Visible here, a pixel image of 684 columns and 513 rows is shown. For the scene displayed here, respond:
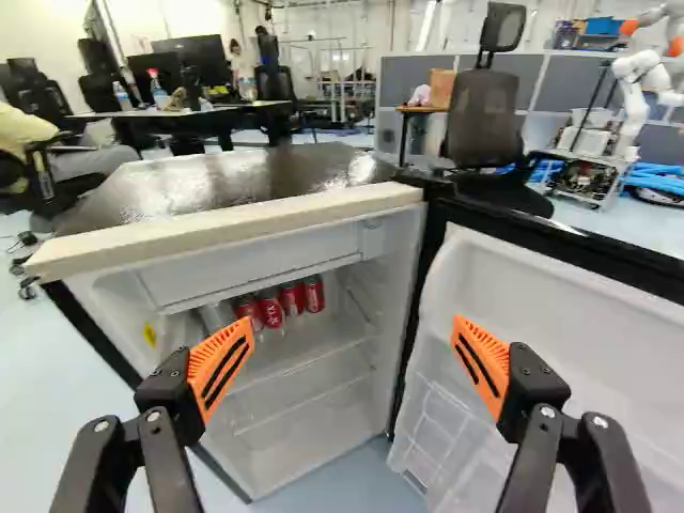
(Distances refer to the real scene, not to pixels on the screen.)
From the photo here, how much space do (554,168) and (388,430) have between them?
301.9cm

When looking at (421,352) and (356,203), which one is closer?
(356,203)

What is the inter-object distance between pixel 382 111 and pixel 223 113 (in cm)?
213.9

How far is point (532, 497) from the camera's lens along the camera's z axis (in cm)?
7.7

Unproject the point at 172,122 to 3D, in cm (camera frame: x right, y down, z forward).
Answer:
(-98.4, -78.9, 137.7)

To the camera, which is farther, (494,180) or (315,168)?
(494,180)

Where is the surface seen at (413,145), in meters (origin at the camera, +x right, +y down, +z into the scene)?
(0.788, -1.574, 3.317)

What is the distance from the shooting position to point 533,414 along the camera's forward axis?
0.104 m

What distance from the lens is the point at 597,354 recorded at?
25.3 cm

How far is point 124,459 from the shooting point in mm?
102

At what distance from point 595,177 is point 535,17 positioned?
19.870ft

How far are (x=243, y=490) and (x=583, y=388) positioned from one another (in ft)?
2.414

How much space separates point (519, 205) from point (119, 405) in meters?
1.829

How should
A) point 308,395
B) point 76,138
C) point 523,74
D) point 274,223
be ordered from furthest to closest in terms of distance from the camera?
point 523,74 → point 76,138 → point 308,395 → point 274,223

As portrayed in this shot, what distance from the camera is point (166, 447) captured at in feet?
0.299

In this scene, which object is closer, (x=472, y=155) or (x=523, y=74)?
(x=472, y=155)

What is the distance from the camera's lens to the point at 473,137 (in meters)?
1.288

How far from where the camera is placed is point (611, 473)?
81mm

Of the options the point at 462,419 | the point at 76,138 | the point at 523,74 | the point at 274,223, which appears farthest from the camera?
the point at 523,74

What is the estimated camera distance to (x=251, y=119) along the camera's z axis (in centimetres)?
184.0

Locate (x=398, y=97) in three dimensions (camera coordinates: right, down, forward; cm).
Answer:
(53.6, -198.7, 298.6)

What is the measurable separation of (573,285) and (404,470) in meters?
0.720

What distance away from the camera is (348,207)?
0.319 metres
